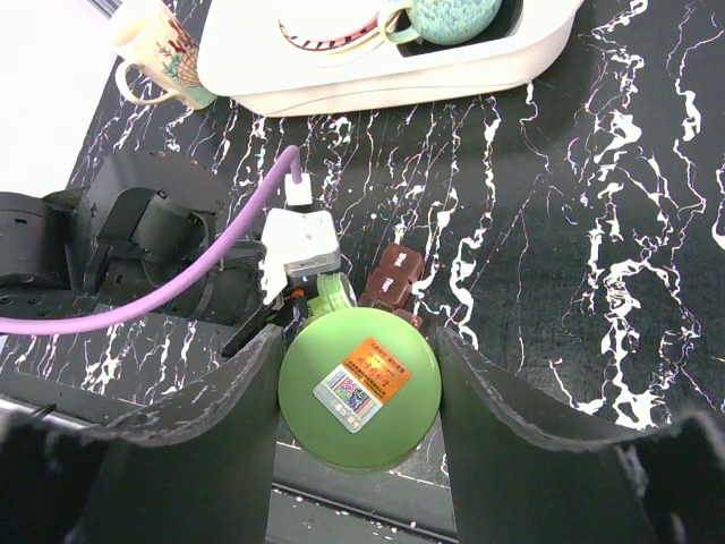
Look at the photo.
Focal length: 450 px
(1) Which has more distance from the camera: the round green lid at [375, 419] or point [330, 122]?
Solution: point [330, 122]
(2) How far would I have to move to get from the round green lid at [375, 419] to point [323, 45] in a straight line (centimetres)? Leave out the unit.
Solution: 56.9
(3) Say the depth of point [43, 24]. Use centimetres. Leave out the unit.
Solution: 74.9
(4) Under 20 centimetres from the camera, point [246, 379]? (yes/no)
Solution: Yes.
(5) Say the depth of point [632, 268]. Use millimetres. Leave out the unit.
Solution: 377
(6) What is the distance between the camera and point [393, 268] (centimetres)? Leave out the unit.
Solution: 44.0
